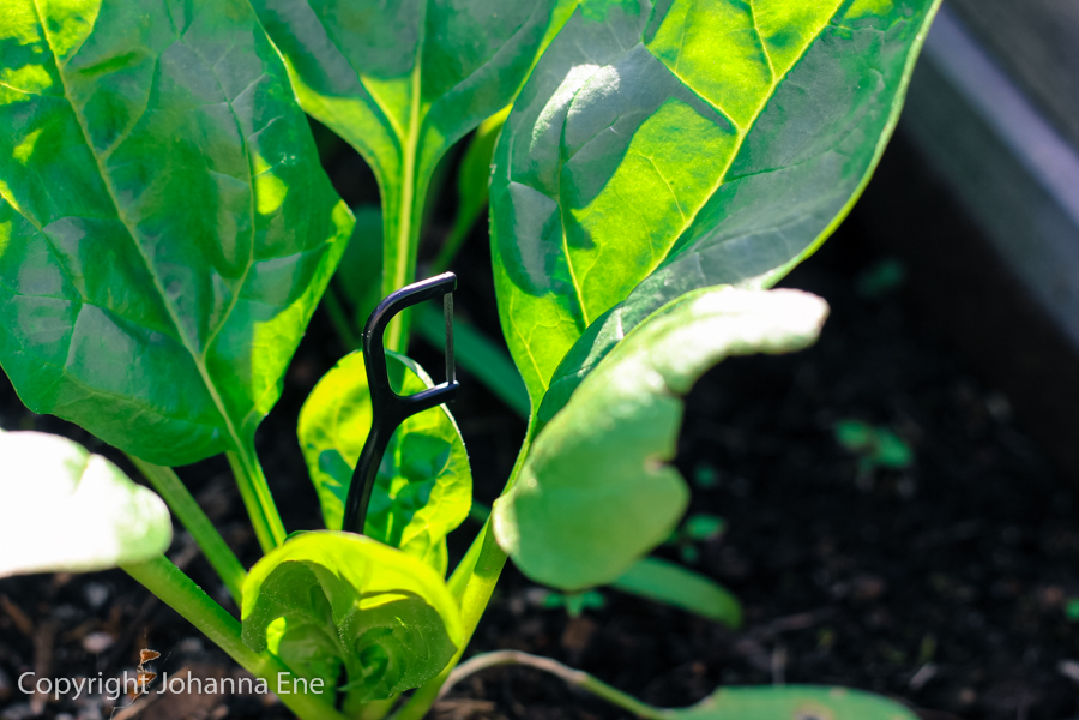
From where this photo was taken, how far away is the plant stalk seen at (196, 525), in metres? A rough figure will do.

~0.24 metres

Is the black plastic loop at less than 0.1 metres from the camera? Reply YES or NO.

NO

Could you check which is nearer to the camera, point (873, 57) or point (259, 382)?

Point (873, 57)

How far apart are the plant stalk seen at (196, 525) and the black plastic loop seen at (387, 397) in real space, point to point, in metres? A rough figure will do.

~0.06 metres

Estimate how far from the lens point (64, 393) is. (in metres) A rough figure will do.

~0.22 metres

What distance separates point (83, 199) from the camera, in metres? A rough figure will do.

~0.22 metres

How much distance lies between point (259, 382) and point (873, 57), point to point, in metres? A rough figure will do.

~0.13 metres

